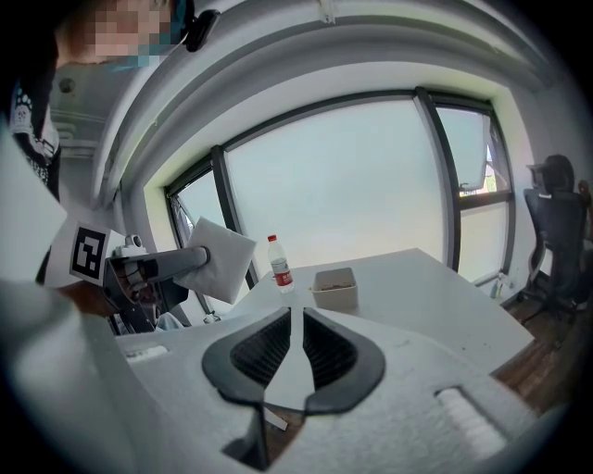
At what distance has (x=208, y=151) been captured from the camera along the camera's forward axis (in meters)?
0.958

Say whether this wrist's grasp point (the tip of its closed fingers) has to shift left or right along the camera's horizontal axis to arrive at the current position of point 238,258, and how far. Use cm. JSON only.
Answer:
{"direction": "left", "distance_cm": 7.5}

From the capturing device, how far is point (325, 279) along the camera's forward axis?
46.1 cm

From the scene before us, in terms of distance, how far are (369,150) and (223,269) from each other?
1060 mm

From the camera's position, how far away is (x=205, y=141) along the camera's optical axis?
2.656ft

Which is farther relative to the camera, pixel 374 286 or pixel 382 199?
pixel 382 199

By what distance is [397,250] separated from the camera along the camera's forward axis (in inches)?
35.48

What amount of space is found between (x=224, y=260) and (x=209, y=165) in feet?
4.096

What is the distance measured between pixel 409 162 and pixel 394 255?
70.5 cm

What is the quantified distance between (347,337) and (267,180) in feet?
3.559

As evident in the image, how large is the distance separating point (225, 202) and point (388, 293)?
3.792 feet

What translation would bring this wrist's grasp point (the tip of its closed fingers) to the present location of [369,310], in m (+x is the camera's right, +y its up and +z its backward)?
(0.191, -0.143, -0.214)

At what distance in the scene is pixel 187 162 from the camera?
3.178ft

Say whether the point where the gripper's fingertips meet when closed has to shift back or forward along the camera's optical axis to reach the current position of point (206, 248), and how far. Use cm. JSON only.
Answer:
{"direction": "forward", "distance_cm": 5.7}

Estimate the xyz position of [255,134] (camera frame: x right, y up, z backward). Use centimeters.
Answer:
(-33.5, 77.4, -90.6)

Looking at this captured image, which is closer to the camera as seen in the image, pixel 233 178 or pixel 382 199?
pixel 382 199

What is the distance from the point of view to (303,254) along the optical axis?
1062 mm

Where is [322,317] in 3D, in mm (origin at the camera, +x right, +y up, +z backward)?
(16, -55, -86)

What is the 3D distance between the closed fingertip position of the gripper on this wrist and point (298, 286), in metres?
0.457

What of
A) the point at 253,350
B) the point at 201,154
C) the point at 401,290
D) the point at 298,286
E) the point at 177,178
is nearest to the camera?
the point at 253,350

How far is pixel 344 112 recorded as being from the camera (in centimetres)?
77.5

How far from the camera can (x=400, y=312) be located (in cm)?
27.5

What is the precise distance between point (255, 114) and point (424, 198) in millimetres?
1297

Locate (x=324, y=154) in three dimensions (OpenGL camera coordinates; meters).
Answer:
(0.175, 0.565, -0.876)

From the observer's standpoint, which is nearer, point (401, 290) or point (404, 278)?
point (401, 290)

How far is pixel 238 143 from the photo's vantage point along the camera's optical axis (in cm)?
95.2

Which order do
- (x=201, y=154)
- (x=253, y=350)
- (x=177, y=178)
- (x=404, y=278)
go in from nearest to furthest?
(x=253, y=350) → (x=404, y=278) → (x=201, y=154) → (x=177, y=178)
